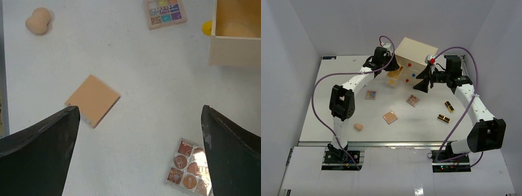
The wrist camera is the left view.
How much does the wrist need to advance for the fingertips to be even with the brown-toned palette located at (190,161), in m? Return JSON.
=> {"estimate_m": 0.067}
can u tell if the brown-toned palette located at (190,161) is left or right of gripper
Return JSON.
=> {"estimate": "right"}
